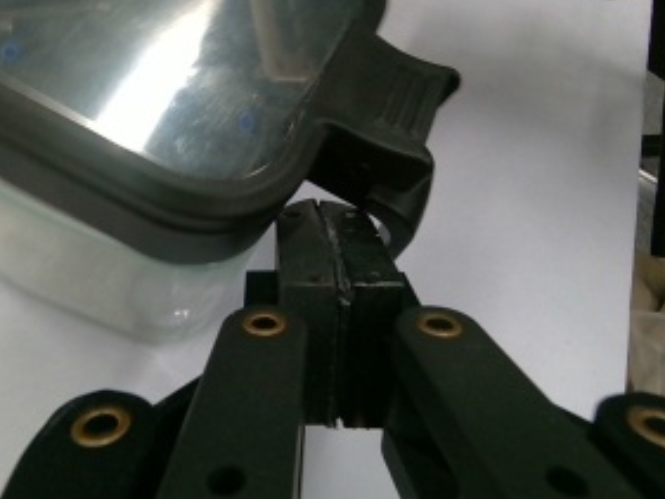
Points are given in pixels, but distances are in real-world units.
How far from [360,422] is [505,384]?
3.1cm

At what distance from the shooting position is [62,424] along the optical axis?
5.5 cm

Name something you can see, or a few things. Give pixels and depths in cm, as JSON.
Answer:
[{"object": "latch handle", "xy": [386, 147], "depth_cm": 9.5}]

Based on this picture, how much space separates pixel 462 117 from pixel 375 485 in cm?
14.6

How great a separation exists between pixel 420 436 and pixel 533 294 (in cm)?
13.9

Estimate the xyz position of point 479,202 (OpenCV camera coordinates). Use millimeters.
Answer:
(55, -18, 205)

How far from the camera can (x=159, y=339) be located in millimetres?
142

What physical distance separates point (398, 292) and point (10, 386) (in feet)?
0.34

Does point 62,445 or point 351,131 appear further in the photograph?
point 351,131

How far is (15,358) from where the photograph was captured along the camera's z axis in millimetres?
126

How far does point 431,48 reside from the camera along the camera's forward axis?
22.8 centimetres

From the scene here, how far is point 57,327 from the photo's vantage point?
132 mm

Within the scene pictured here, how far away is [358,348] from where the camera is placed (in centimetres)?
8.5

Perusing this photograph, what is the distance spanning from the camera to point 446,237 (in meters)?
0.19

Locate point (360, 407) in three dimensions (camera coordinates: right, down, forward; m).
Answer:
(0.004, 0.027, 0.088)

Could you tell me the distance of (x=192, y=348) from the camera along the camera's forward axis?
0.474 feet

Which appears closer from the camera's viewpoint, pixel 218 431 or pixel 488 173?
pixel 218 431

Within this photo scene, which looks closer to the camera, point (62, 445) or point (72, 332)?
point (62, 445)
